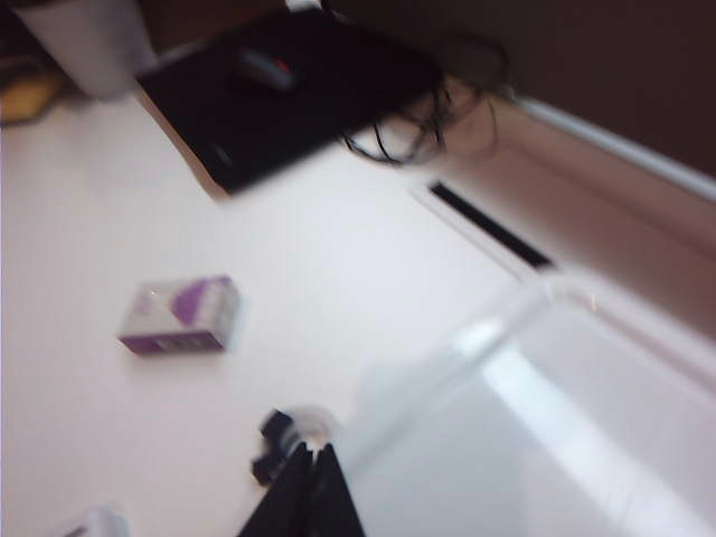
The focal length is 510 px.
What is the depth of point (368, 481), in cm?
29.0
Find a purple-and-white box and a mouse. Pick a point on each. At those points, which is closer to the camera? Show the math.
Purple-and-white box: at (187, 313), depth ≈ 37.1 cm
Mouse: at (257, 69), depth ≈ 60.8 cm
Comparison: 37.1 < 60.8
Closer to the camera: purple-and-white box
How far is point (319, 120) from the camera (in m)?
0.54
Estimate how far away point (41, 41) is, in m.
0.70
